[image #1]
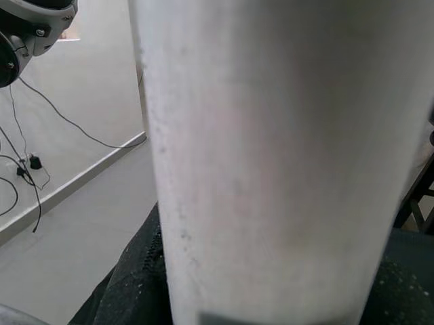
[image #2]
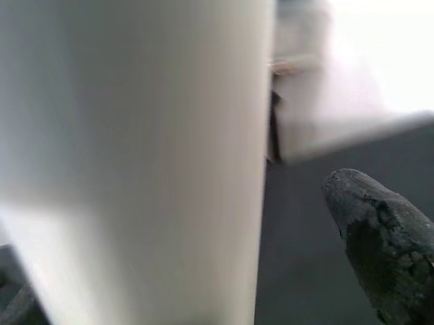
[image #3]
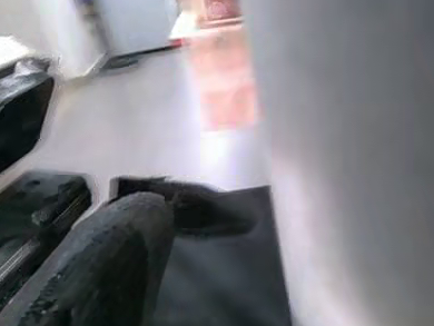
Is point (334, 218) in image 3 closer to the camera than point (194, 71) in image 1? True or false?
False
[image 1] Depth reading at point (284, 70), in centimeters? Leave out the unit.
4.3
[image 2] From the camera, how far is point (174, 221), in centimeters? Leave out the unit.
5.5
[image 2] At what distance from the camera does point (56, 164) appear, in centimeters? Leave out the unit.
4.7
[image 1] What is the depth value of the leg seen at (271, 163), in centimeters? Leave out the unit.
4.8
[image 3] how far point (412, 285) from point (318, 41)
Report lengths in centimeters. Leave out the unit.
3.8
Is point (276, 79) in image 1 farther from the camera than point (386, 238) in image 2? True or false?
False
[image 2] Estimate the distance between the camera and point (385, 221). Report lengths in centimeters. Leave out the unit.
6.5
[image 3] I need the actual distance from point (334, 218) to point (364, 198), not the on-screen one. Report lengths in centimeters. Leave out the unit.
0.9
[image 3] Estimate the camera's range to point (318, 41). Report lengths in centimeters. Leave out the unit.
6.5
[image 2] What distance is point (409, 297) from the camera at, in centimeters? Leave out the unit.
6.0
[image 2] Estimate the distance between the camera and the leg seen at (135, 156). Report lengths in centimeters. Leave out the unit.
4.7
